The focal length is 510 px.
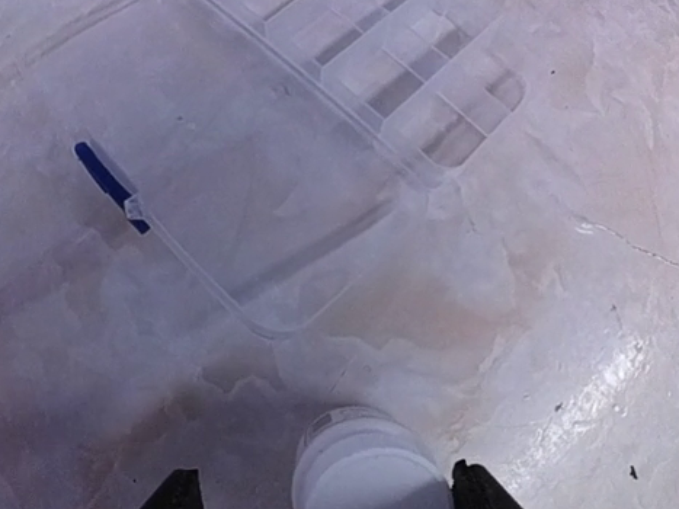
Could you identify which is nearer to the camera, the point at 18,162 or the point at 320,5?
the point at 18,162

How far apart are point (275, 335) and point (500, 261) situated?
0.243 feet

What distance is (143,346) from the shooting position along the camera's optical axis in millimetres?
146

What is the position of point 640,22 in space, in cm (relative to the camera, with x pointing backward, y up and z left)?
(-18.8, 10.3, -13.7)

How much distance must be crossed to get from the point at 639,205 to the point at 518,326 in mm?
68

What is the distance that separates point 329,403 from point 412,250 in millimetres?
53

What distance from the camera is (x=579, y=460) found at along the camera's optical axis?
0.147 metres

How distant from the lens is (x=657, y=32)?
0.615 feet

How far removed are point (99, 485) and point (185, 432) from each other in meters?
0.034

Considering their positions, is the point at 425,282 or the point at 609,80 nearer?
the point at 425,282

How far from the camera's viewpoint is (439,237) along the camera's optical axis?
159mm

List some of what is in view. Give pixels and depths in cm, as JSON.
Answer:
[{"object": "blue latch", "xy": [109, 186], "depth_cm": 15.4}, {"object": "small white bottle", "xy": [370, 498], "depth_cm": 8.4}]

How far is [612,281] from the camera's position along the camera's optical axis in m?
0.161

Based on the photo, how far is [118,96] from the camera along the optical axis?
16.2 cm

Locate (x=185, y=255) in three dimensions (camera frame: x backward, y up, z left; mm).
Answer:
(-152, 0, 47)

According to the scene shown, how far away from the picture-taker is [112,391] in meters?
0.142

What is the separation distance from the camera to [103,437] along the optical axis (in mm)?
139
